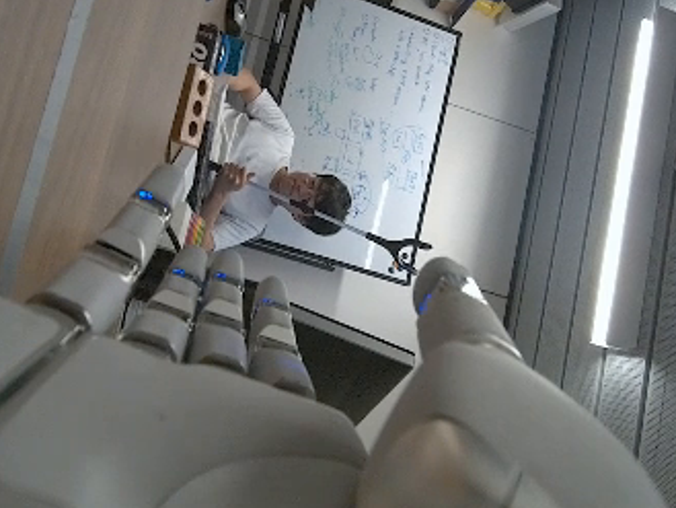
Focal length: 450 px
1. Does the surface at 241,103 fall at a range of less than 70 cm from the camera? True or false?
false
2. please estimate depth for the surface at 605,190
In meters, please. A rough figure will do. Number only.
1.99
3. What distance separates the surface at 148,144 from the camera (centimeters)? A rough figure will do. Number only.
42
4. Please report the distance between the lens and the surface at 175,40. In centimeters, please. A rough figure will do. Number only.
42
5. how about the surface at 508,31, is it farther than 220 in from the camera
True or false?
false
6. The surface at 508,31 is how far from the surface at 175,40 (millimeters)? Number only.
2508
